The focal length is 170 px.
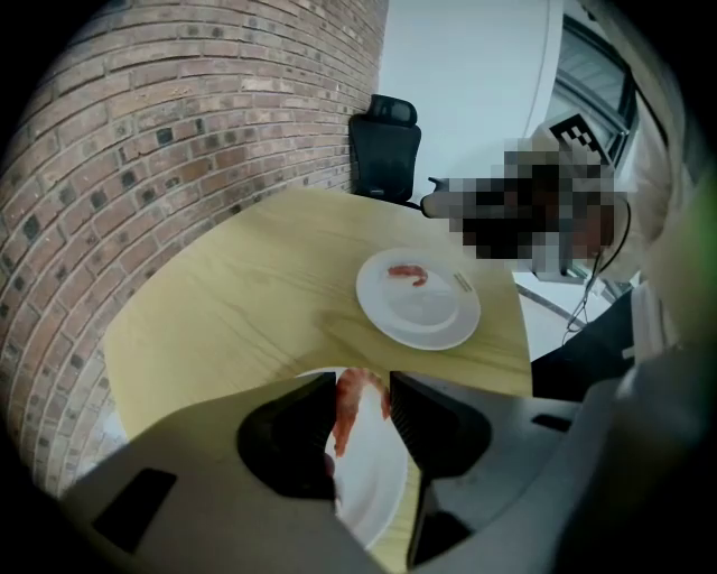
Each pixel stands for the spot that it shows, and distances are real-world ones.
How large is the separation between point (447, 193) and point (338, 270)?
158 mm

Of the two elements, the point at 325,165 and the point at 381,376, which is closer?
the point at 381,376

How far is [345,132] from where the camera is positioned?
78.2 centimetres

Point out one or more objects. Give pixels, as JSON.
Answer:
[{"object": "red shrimp", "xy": [350, 403]}]

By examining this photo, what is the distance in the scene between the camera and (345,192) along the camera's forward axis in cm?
109.7

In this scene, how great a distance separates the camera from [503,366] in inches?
5.71

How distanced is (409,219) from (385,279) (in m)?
0.209

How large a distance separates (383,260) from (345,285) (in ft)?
0.214

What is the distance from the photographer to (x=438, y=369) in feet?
0.481

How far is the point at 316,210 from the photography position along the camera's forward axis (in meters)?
0.352

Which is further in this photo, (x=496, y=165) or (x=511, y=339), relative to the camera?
(x=496, y=165)

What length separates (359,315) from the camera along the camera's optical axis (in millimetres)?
183

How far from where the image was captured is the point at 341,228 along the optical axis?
0.303 meters

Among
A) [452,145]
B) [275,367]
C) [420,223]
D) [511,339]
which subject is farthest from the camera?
[452,145]

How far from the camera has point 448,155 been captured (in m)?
0.943

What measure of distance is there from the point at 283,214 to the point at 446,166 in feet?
4.186

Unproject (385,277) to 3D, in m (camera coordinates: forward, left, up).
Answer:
(0.216, -0.032, 0.015)

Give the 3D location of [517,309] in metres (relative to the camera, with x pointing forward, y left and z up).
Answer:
(0.197, -0.232, -0.031)
